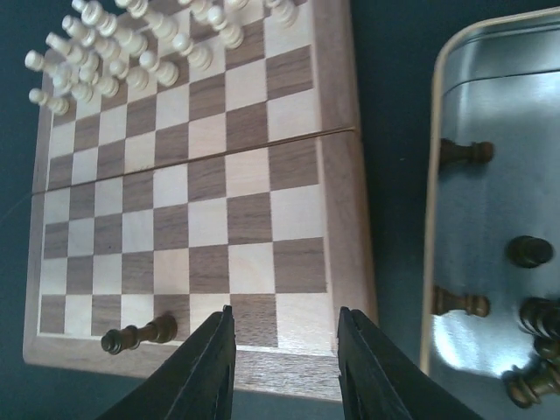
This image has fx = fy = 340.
extra depth of pixel (87, 355) over pixel (224, 407) (centimetres) = 17
pixel (256, 117) observed depth (centimetres) = 22
camera range to pixel (207, 314) (centimetres) = 21
